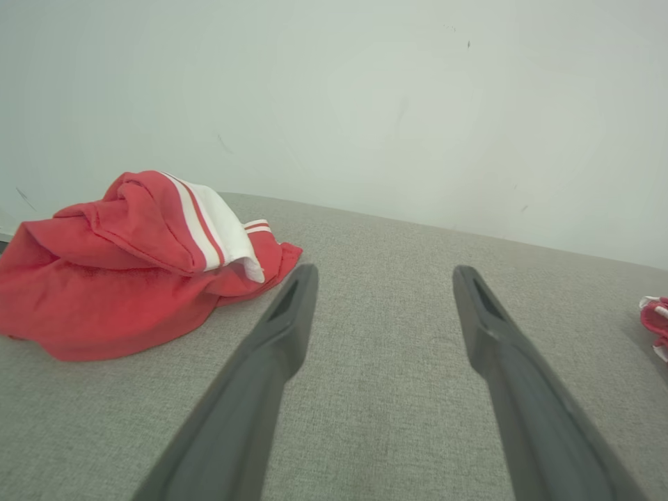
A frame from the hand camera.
The range from the camera to point (129, 271) is 21.9 centimeters.
Checking point (462, 188) against point (154, 248), the one with less depth is point (154, 248).
The front-to-back separation from point (503, 411) back to point (580, 343) is 19.7 centimeters.
Measured point to point, point (154, 248) and point (462, 188) are 52.6 centimeters apart.
From the lens, point (124, 436) is about 19.6 centimeters away.
The Euclidean distance from point (129, 271) to point (15, 102) measures 71.4 centimeters.
The camera sees point (15, 102) at a depth of 66.2 centimeters.
